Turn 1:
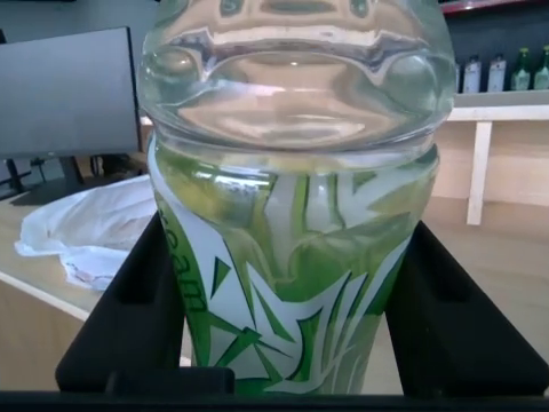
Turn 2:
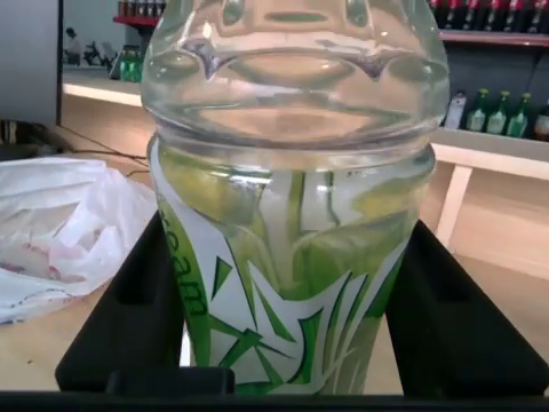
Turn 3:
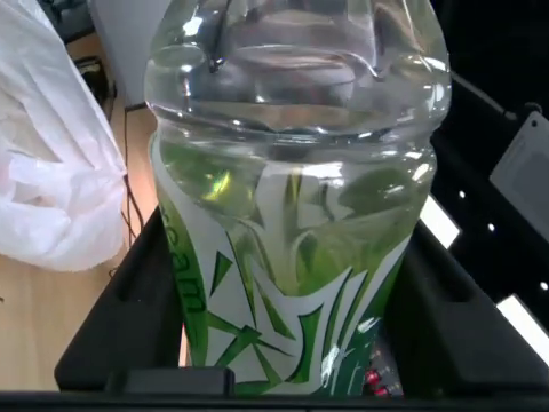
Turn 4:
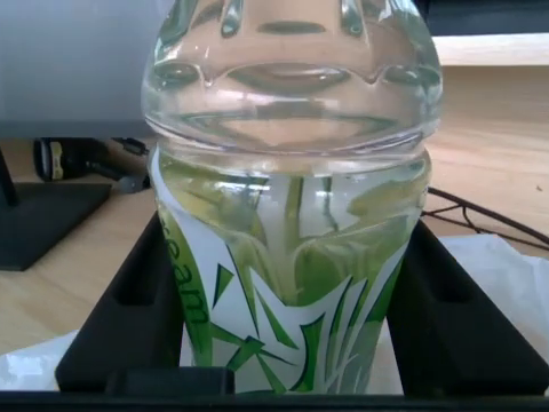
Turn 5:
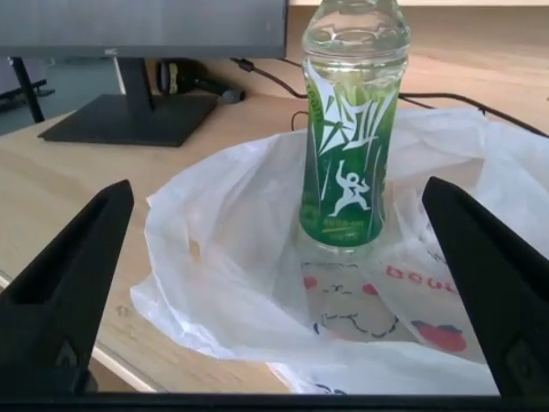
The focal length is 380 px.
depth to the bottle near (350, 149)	10.1 inches
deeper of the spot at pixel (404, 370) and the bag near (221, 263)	the bag near (221, 263)
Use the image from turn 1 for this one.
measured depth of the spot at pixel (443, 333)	2.9 inches
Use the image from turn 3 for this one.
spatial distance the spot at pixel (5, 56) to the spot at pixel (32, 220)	9.6 inches
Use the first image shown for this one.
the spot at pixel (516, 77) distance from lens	66.3 inches
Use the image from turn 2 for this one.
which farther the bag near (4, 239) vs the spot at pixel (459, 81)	the spot at pixel (459, 81)
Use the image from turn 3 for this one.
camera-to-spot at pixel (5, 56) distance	16.2 inches
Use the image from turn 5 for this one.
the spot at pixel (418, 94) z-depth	21.5 inches
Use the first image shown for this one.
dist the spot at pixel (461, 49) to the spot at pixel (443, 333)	85.8 inches
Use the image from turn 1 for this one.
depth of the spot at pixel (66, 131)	35.9 inches
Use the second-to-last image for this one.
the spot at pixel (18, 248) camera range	12.8 inches
